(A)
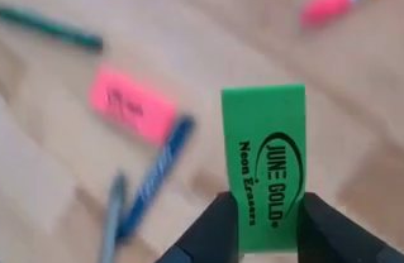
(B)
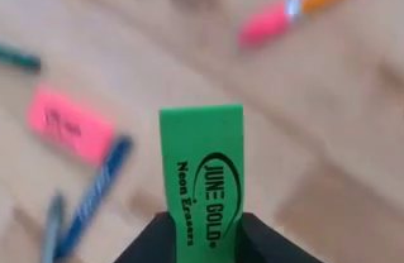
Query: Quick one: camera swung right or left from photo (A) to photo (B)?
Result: right
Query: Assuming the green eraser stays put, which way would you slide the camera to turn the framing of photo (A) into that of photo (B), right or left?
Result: right
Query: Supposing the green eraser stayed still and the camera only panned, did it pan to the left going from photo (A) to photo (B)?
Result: no
